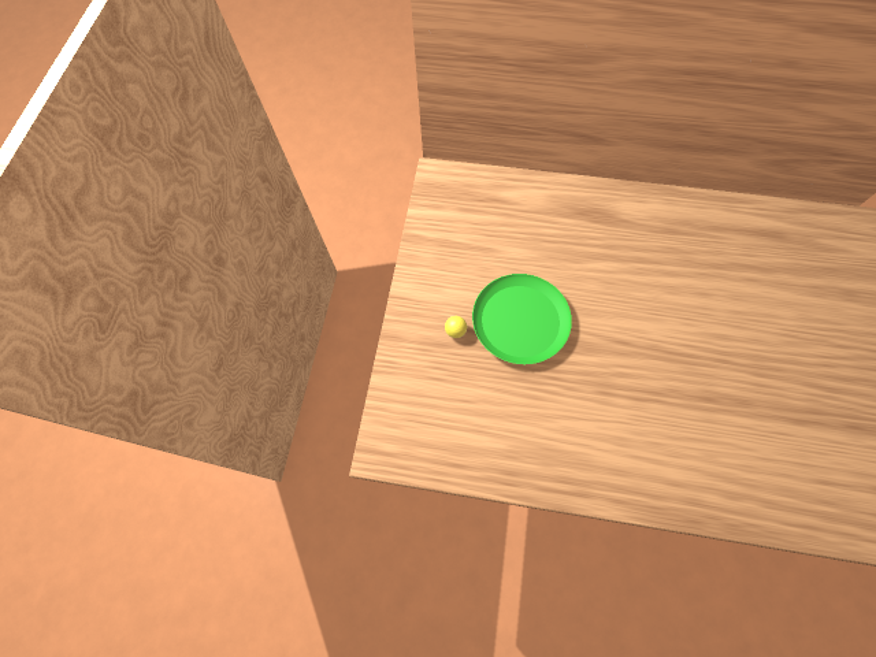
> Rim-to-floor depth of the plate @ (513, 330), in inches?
0.7 in
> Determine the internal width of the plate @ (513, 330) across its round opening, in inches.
7.7 in
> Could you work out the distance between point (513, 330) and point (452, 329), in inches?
5.1 in
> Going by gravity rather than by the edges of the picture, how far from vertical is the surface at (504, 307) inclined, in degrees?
90°
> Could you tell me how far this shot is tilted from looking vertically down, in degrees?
22°
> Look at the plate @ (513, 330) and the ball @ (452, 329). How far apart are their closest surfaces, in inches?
0.5 in
